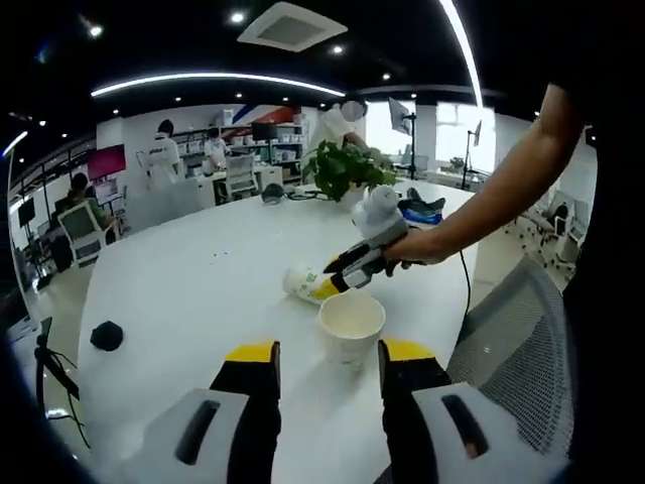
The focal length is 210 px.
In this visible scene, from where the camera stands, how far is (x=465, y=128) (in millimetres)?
4015

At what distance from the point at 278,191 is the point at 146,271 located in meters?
0.765

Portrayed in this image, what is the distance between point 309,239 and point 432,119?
5792 millimetres

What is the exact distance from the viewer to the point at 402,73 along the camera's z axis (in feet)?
11.380

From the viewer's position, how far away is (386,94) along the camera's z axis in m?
4.811

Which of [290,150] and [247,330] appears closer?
[247,330]

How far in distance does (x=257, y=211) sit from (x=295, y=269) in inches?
26.52

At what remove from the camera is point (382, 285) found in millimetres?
449

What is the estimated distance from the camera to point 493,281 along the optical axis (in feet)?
5.406

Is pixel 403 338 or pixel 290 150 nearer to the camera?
pixel 403 338

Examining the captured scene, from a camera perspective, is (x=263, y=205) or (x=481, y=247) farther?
(x=481, y=247)

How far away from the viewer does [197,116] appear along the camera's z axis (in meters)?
3.679

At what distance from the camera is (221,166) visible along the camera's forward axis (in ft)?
11.293

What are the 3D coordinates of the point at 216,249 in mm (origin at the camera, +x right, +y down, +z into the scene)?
(-351, 27, 609)

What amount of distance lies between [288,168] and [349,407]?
605.1cm

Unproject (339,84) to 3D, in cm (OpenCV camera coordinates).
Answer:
(30.1, -404.0, 442.5)

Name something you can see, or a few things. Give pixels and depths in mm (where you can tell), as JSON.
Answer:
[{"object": "potted plant", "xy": [343, 166], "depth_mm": 795}, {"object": "white table", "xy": [191, 272], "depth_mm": 484}, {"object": "grey mesh chair", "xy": [524, 343]}]

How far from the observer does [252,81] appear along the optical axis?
3.739 metres
